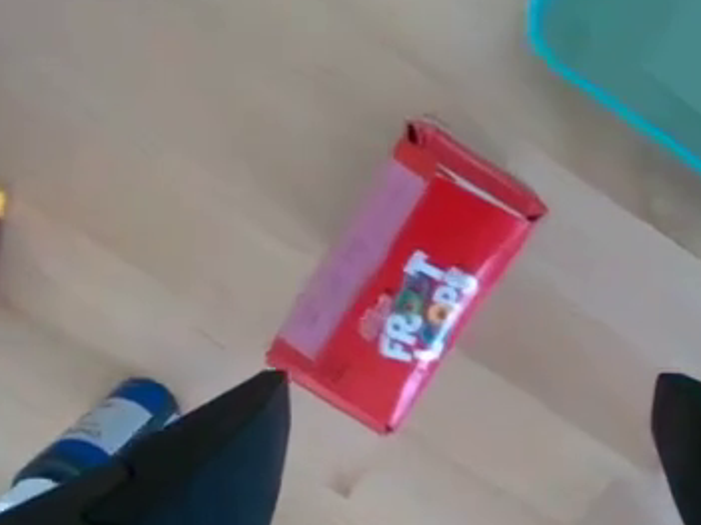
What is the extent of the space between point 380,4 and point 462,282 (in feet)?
0.496

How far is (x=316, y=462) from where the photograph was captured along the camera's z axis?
1.025 feet

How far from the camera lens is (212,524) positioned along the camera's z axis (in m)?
0.076

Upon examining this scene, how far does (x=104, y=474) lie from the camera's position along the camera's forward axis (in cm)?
7.1

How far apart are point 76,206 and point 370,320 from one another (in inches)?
7.54

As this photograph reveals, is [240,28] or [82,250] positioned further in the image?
[82,250]

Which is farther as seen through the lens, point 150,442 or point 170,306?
point 170,306

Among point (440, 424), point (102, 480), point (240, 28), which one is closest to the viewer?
point (102, 480)

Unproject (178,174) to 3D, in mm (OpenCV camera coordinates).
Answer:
(-73, -37, 289)

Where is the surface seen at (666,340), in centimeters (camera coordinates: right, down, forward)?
(14.0, 3.4, 27.3)

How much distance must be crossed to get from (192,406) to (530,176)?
18.9 centimetres

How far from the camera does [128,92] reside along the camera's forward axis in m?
0.284

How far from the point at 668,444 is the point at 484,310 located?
18.7 cm

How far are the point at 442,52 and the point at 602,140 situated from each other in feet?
0.243

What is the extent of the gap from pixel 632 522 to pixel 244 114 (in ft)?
0.853

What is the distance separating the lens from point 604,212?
0.868 feet

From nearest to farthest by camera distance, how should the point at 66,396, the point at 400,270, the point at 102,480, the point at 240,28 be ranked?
the point at 102,480
the point at 400,270
the point at 240,28
the point at 66,396

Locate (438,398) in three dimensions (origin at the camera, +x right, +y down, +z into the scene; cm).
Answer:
(4.1, 6.3, 29.5)

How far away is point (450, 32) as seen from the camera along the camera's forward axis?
258mm

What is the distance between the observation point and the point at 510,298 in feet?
0.915

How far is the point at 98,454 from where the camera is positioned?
256 mm

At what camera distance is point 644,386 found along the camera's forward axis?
279mm

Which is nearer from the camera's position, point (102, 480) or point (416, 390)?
point (102, 480)
